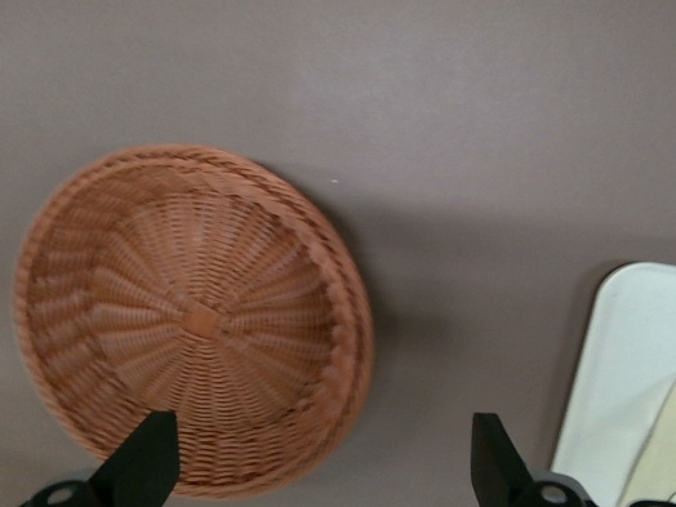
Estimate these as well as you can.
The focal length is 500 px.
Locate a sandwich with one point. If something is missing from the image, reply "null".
null
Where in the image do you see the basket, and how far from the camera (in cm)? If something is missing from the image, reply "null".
(x=188, y=318), 44 centimeters
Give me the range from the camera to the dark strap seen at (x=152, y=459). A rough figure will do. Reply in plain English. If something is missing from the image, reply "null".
null
